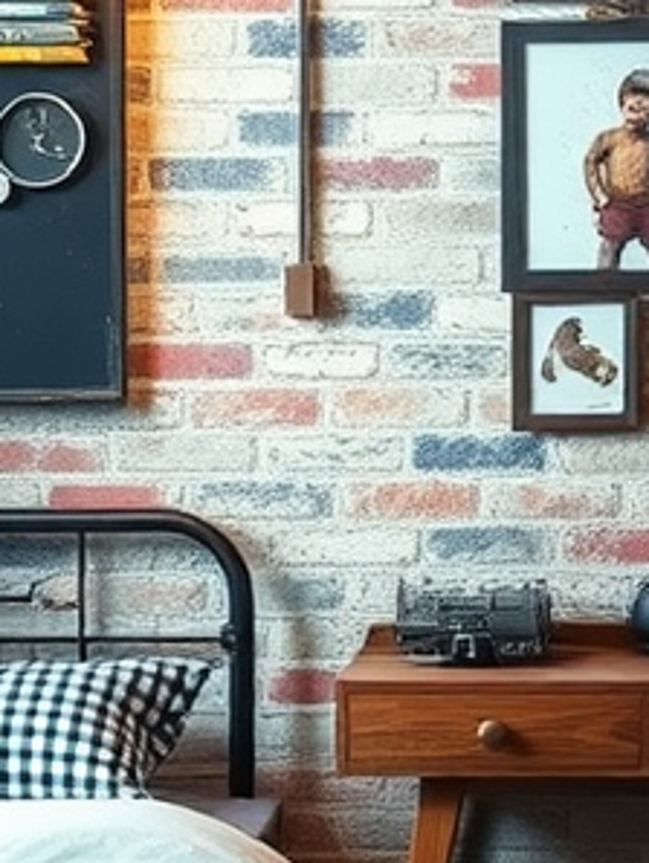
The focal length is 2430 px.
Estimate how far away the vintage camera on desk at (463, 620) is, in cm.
385.2
